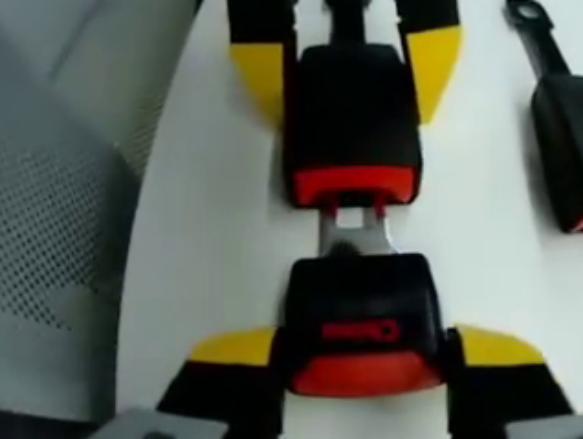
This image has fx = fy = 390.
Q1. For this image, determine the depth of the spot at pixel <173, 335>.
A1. 14.8 centimeters or so.

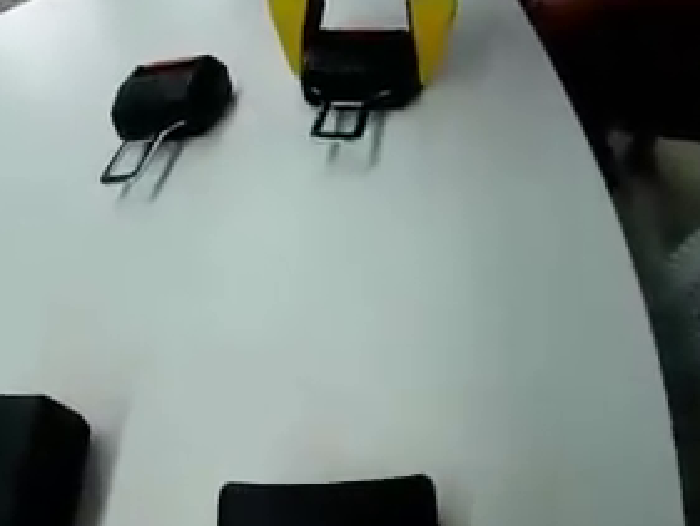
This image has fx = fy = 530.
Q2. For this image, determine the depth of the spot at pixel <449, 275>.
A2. 18.0 centimeters or so.

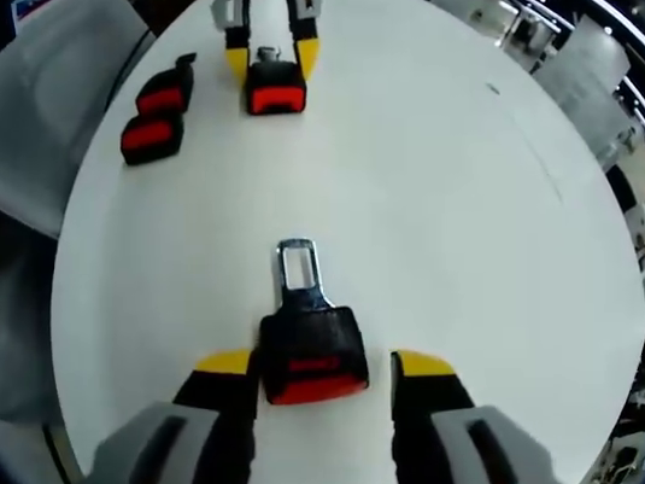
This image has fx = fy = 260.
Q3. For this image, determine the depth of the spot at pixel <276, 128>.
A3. 19.8 centimeters or so.

